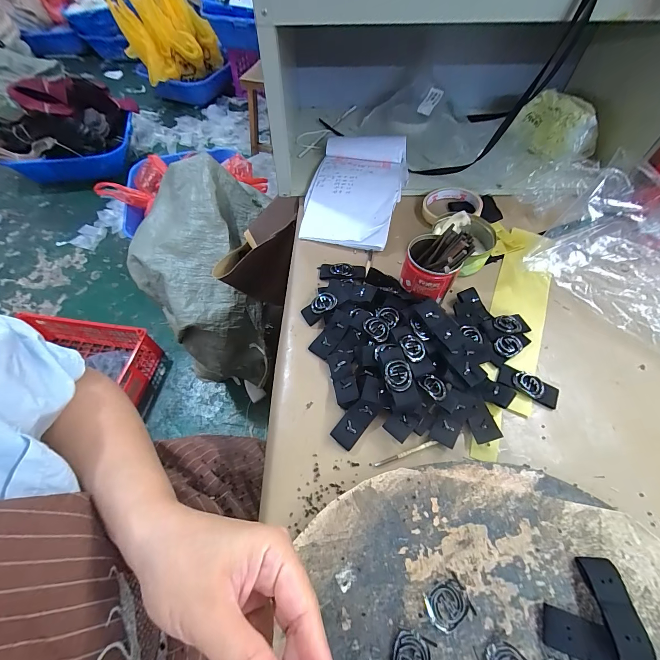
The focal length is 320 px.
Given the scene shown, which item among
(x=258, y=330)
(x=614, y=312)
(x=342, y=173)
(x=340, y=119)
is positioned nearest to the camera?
(x=614, y=312)

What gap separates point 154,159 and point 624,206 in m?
1.684

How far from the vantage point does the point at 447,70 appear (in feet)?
2.221

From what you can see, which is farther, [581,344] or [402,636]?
[581,344]

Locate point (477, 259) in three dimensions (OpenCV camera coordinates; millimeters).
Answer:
(193, -93, 416)

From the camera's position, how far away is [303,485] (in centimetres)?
30.0

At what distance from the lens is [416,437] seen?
322 millimetres

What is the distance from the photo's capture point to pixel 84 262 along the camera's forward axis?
150.9 centimetres

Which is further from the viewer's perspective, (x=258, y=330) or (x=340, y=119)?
(x=258, y=330)

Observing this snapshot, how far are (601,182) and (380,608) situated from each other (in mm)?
594

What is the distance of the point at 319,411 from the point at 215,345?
58.9 centimetres

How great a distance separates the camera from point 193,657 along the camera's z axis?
0.251 metres

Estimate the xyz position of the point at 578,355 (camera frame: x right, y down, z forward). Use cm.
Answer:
(29.9, 3.1, 38.2)

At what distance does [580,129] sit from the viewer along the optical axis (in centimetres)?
52.9

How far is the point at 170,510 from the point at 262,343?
0.691m

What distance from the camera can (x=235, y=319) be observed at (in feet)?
2.724

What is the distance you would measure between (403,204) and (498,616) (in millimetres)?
507

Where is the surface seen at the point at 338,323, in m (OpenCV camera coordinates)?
(0.010, -0.007, 0.380)

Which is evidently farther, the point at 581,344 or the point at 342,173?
the point at 342,173

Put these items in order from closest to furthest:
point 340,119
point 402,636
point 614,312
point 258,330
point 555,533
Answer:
point 402,636 < point 555,533 < point 614,312 < point 340,119 < point 258,330

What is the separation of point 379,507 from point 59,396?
274 millimetres

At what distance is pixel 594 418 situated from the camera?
0.341m

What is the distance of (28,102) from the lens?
1800 millimetres
